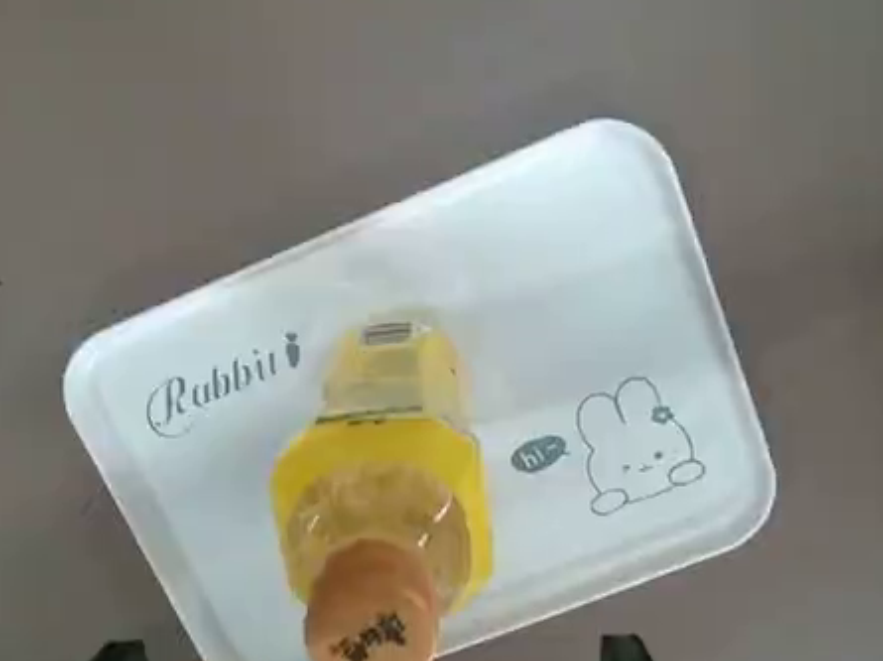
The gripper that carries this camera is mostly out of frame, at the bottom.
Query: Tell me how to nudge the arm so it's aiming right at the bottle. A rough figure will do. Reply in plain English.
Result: 0 centimetres to the left and 2 centimetres up in the gripper's frame.
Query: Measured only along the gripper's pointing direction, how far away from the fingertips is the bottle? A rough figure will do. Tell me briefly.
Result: 4 centimetres or so.
